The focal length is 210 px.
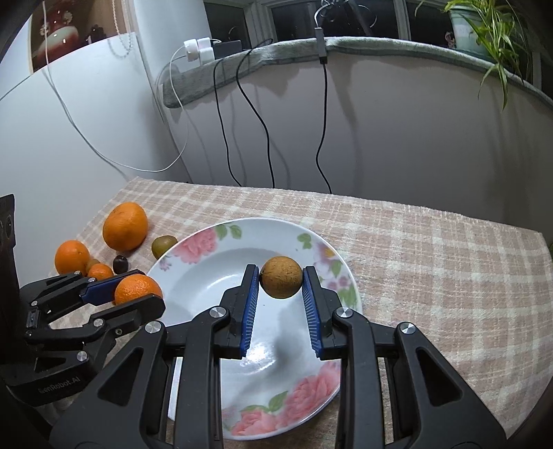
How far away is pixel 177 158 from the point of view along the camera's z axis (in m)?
0.55

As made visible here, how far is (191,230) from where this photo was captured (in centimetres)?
25.1

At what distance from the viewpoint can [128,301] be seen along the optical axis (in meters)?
0.10

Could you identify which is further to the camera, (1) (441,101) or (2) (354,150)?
(2) (354,150)

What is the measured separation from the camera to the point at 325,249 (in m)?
0.15

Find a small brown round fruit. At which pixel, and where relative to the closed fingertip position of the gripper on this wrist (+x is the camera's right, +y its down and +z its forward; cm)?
(281,282), offset (0.0, -0.3, -2.0)

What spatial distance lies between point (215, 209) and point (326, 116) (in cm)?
25.5

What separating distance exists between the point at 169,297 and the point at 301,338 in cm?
11.7

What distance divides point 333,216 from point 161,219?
23.9cm

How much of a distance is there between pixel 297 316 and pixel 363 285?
0.201 ft

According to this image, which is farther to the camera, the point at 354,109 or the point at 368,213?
the point at 354,109

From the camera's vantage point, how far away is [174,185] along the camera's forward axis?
34.8 centimetres

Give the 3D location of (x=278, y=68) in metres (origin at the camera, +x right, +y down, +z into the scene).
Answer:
(0.001, -0.268, 0.313)

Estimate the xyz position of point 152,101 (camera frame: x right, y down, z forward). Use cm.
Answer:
(-34.3, -31.8, 44.2)

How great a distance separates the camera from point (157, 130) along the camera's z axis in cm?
48.6

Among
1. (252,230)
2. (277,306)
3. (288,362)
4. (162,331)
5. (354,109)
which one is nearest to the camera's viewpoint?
(162,331)

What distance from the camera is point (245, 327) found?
7.4cm

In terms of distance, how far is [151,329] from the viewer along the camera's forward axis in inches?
2.44

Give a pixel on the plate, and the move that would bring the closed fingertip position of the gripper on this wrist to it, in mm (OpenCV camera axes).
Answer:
(207, 238), offset (-68, -18, 63)
